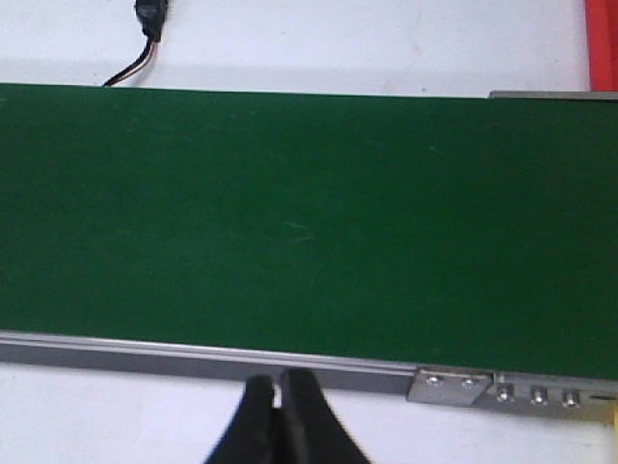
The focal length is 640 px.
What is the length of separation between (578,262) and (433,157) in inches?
3.36

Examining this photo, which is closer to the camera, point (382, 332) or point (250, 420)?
point (250, 420)

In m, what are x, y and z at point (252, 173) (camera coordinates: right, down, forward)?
(-0.030, -0.031, 0.338)

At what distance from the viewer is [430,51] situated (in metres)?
0.452

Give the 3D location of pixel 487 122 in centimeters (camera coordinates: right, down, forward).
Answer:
(9.3, -5.7, 34.3)

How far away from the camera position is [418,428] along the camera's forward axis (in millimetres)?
348

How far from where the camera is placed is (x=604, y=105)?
34.4 cm

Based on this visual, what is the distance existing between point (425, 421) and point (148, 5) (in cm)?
33.7

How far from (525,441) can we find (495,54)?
0.830 ft

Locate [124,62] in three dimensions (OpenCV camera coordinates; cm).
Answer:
(-13.3, -12.2, 46.1)

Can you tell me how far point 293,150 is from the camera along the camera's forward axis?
342 mm

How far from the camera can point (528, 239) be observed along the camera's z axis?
31.6 centimetres

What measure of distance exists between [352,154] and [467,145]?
0.193ft

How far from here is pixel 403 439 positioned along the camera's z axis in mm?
346

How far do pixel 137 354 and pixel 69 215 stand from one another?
8.4cm

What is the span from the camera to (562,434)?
13.57 inches

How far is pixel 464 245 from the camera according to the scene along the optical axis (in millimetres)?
316

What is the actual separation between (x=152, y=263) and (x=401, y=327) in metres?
0.127

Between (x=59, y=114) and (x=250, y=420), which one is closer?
(x=250, y=420)

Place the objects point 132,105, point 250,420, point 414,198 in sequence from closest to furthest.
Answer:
1. point 250,420
2. point 414,198
3. point 132,105

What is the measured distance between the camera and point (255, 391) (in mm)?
103

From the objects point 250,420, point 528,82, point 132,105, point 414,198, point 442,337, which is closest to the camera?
point 250,420

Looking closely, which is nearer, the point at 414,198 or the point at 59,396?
the point at 414,198
